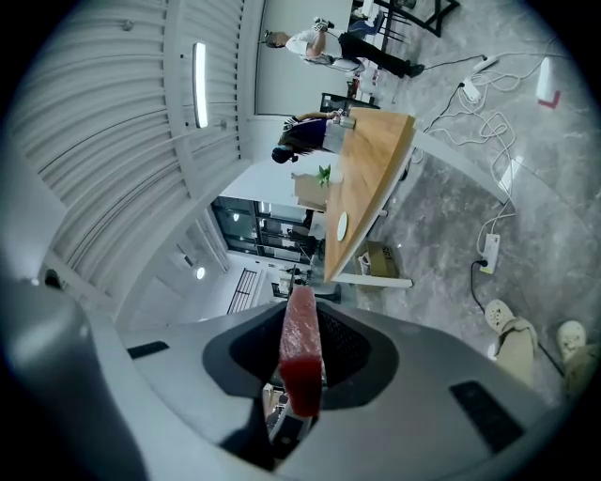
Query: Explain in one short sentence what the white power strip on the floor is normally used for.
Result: It is normally used to supply electricity to several devices from one outlet.
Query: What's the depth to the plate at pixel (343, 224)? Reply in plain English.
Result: It's roughly 2.4 feet from the lens.
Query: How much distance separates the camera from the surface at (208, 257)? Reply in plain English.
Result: It's about 20.7 feet away.
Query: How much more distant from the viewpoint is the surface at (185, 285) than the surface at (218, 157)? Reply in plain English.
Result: About 7.9 feet further away.
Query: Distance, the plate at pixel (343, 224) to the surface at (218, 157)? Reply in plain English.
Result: They're about 9.9 feet apart.
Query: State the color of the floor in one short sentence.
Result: The floor is gray.
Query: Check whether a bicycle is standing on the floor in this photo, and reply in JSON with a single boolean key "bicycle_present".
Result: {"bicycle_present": false}
